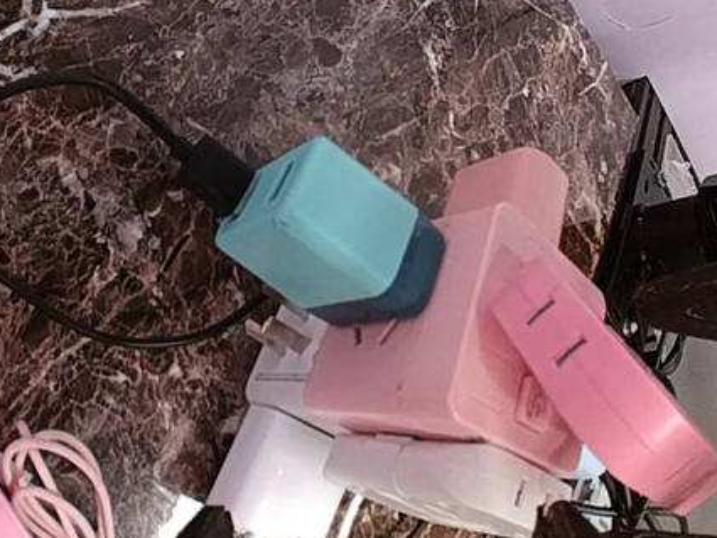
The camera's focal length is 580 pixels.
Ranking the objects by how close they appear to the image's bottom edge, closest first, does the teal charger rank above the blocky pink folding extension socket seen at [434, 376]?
no
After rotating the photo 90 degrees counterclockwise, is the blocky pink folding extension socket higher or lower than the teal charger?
higher
